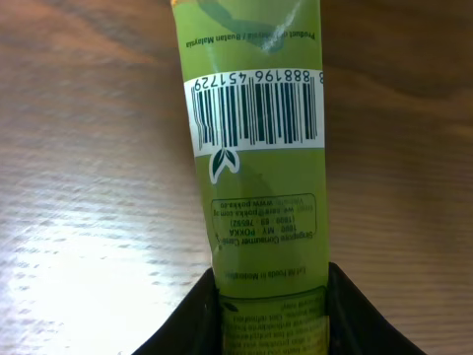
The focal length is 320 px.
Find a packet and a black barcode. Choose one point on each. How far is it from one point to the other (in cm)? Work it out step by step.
Packet: pixel (249, 39), depth ≈ 7.4 cm
Black barcode: pixel (251, 113), depth ≈ 7.5 cm
Gap across the image ≈ 1.7 cm
Depth gap = 7.5 − 7.4 = 0.1 cm
Total distance = √(gap across the image² + depth gap²) = √(1.7² + 0.1²) = 1.7 cm
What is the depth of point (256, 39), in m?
0.074
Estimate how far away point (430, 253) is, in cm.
18.1
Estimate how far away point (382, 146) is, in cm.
16.1
